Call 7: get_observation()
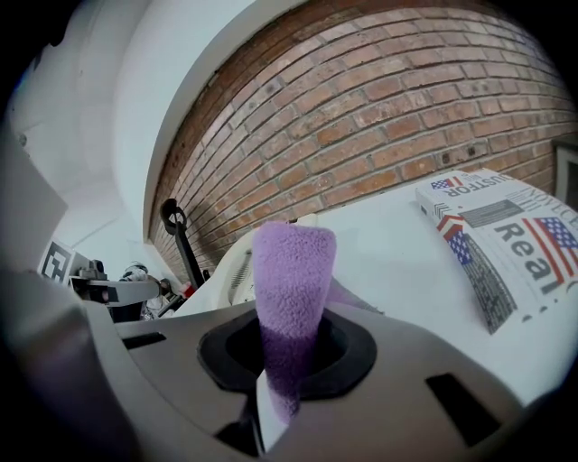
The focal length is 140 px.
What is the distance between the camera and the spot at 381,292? Approx. 4.8 inches.
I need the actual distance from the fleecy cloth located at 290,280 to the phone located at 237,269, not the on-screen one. Approx. 6.5 inches.
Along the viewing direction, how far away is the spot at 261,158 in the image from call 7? Approx. 17.6 inches.
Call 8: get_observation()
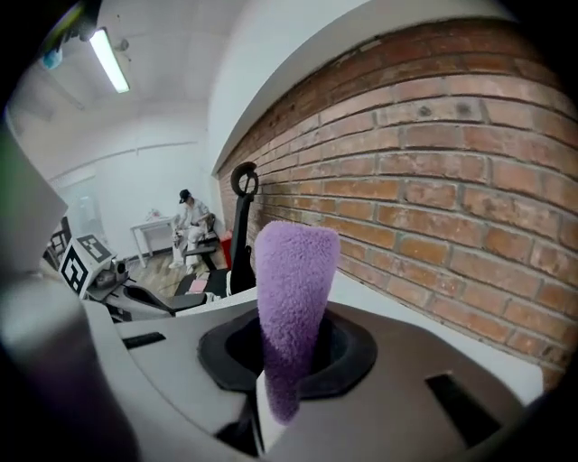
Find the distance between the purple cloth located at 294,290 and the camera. Approx. 2.3 inches.
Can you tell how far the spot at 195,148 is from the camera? Approx. 84.5 inches.
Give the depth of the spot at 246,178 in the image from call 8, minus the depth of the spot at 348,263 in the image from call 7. 34.5 inches.
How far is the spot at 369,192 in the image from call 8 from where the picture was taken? Approx. 12.3 inches.
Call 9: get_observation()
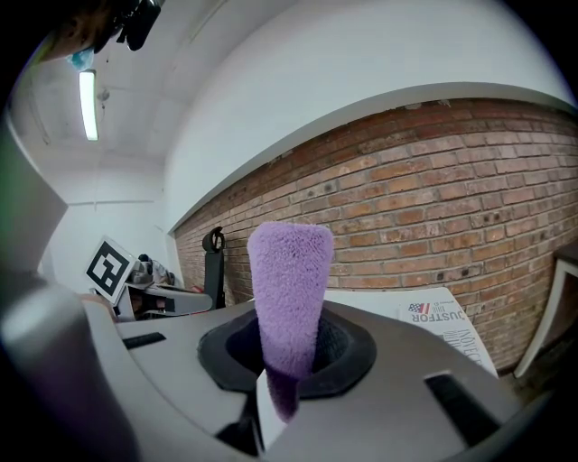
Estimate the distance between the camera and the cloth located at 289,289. Approx. 2.3 inches.
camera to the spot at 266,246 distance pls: Approx. 2.5 inches.
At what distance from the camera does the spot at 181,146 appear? Approx. 53.8 inches.
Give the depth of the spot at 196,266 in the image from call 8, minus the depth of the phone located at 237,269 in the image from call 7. 64.1 inches.
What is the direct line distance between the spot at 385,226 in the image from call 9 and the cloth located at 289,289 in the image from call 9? Approx. 20.6 inches.
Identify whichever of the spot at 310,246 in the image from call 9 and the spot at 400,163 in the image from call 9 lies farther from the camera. The spot at 400,163 in the image from call 9.
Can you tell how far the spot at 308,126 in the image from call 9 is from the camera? Approx. 17.7 inches.
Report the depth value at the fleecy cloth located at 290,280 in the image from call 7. Approx. 2.3 inches.
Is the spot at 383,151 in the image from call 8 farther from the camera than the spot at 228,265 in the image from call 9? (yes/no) No.
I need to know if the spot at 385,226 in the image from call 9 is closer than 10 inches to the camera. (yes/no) No.
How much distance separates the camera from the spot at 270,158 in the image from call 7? Approx. 17.2 inches.
